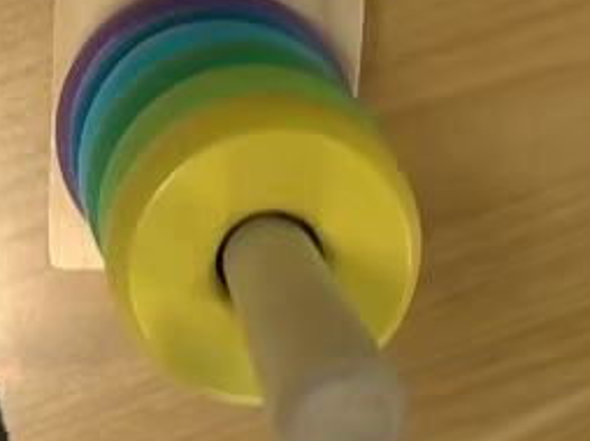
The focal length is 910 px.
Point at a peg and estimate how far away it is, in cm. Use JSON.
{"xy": [303, 319], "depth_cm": 11.0}
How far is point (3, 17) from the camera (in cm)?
25.2
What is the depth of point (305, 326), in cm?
10.8
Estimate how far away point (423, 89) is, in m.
0.283
